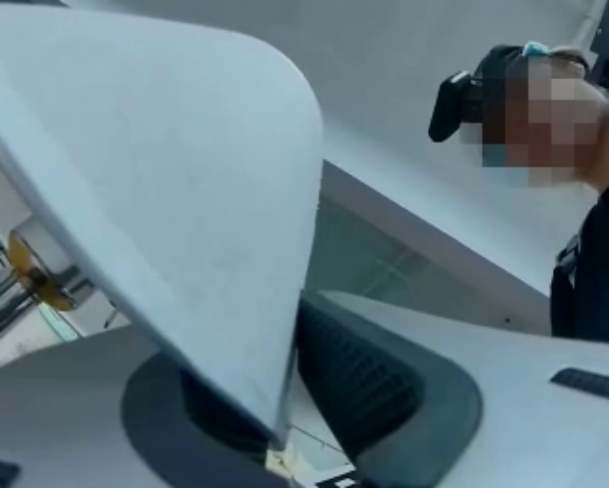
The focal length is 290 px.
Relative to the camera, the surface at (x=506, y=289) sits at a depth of 162.8cm.
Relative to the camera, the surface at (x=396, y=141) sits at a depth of 190.0cm.
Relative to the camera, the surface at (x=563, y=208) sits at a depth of 199.9cm.
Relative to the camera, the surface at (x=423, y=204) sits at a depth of 161.2cm.
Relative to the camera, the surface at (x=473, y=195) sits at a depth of 185.9cm.
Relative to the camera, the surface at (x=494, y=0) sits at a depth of 143.1cm.
